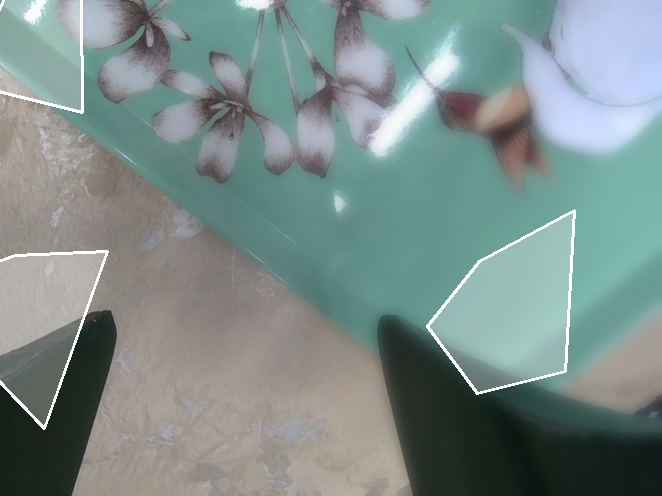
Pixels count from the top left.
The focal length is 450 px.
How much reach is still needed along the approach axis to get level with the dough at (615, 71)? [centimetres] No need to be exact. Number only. 8
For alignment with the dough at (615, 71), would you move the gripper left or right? right
